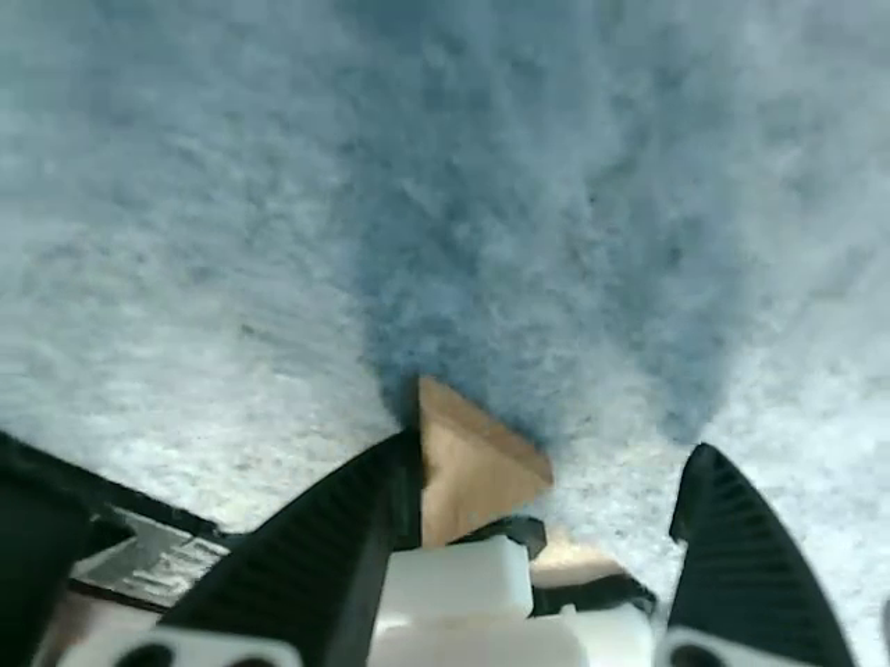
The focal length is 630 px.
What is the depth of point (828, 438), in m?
0.121
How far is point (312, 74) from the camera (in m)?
0.070
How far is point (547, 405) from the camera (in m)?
0.111
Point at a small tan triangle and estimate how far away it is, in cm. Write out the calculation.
Pixel: (487, 471)
Opposite edges: (424, 461), (546, 458)
Apparent size = √((546 − 424)² + (461 − 458)²) = 122 px
Real size ≈ 2.4 cm
Depth = focal length × real size / apparent size = 630 × 2.4 / 122 = 12.4 cm
